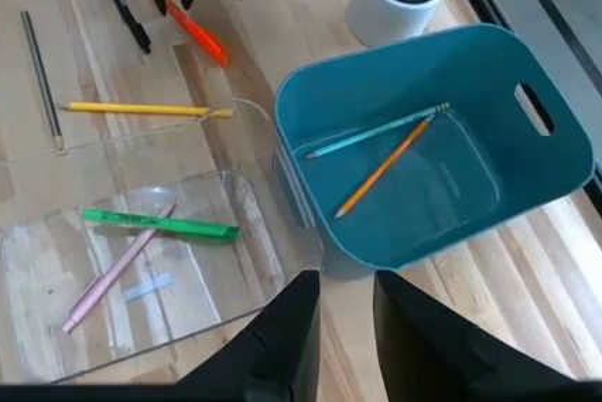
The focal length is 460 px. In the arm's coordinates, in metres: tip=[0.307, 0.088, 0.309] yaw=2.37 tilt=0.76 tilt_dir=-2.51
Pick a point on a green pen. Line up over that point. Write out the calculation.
Green pen: pixel (160, 224)
Spot straight below the gripper: (264, 370)
Gap right in the image ≈ -0.103 m
Gap up in the image ≈ 0.127 m
Image right, in the arm's axes = (cos(yaw), sin(yaw)) = (cos(2.37), sin(2.37)) = (-0.717, 0.697)
Image up, in the arm's axes = (-sin(yaw), cos(yaw)) = (-0.697, -0.717)
Move = gap right · image right + gap up · image up = -0.103 · (-0.717, 0.697) + 0.127 · (-0.697, -0.717) = (-0.015, -0.163) m
Goal = tip + move = (0.307, 0.088) + (-0.015, -0.163) = (0.292, -0.075) m
Length of the move = √((-0.015)² + (-0.163)²) = 0.164 m
Lined up to begin with (within 0.02 m)? 0.164 ≥ 0.02, so no
